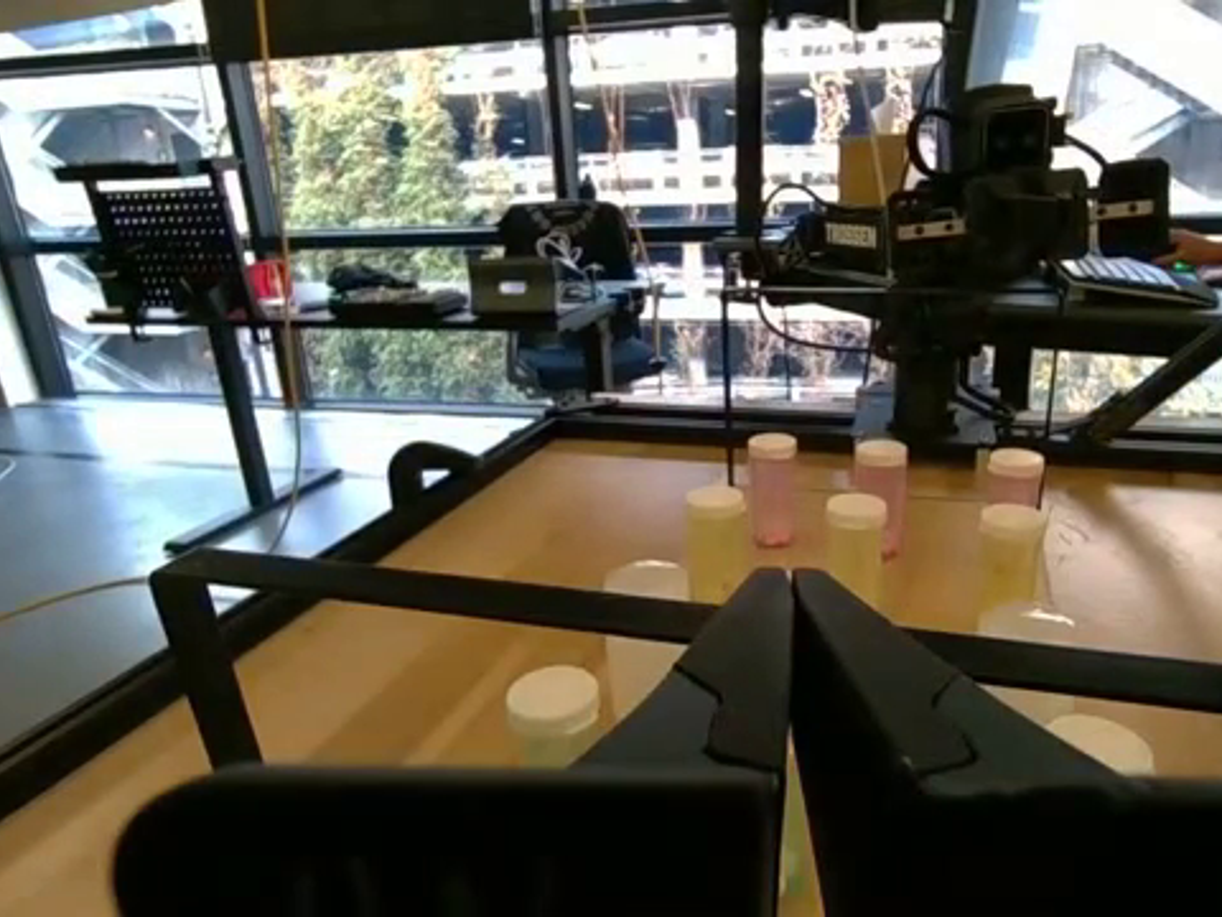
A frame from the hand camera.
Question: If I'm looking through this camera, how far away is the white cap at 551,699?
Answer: 238 mm

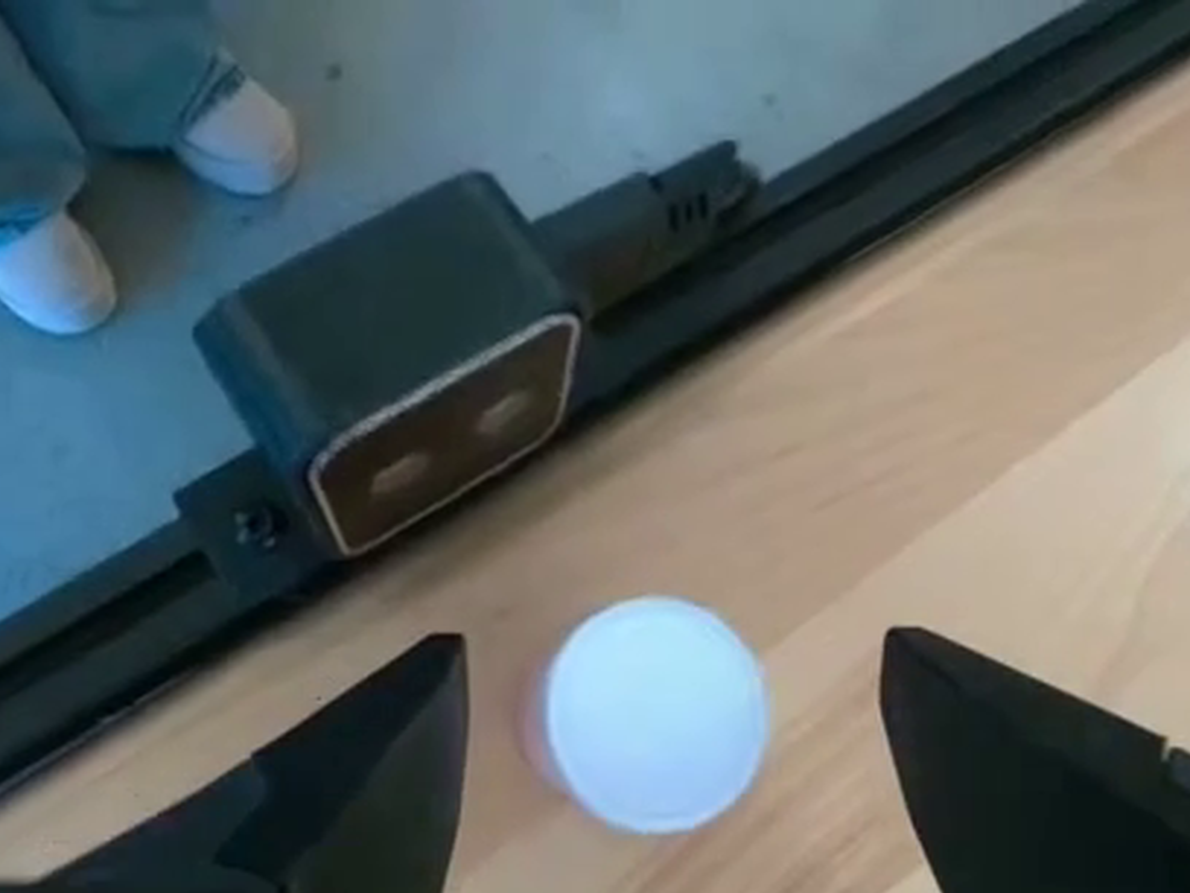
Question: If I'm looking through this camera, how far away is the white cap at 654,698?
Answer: 110 mm

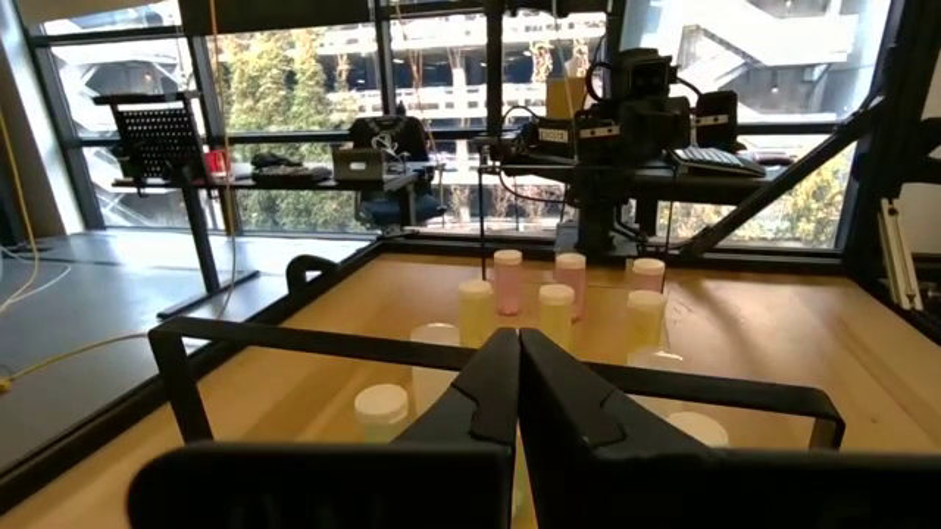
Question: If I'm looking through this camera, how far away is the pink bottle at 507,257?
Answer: 462 mm

